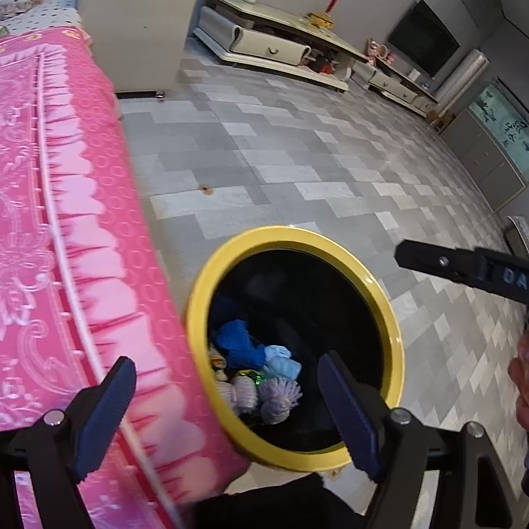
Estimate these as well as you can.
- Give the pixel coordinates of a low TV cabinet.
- (273,44)
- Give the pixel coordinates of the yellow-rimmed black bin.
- (390,320)
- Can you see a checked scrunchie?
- nope
